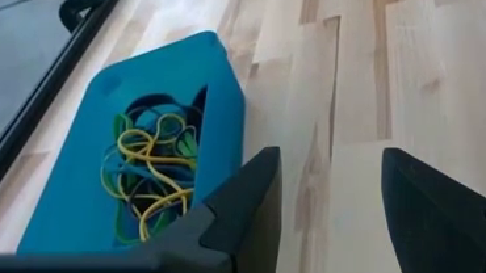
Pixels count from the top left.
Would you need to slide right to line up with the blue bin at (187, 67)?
no

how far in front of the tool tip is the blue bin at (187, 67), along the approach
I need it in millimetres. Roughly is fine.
256 mm

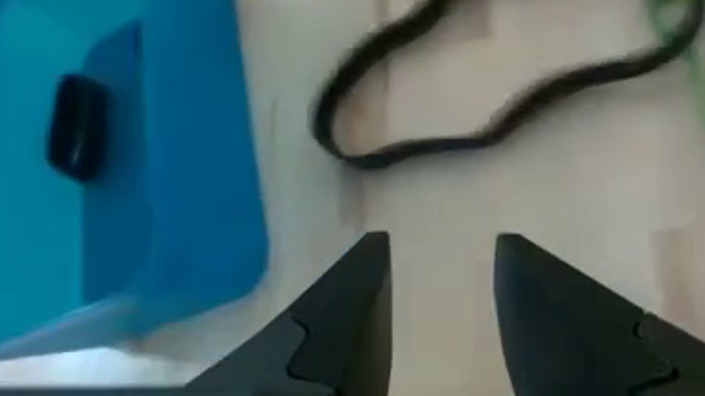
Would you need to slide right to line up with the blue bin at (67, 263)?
no

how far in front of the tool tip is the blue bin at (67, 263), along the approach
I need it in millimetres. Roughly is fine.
159 mm

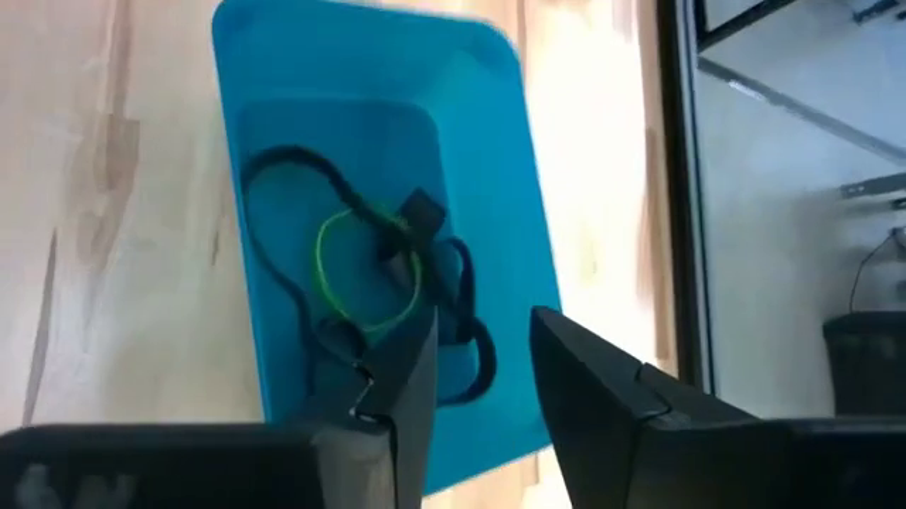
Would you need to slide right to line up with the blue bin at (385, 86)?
no

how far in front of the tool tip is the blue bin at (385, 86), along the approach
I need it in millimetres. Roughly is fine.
154 mm

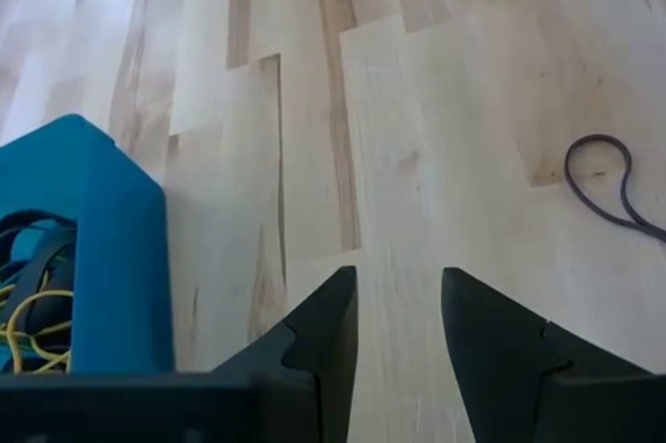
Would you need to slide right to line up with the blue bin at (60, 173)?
no

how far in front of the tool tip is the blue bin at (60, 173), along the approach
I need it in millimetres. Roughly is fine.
146 mm

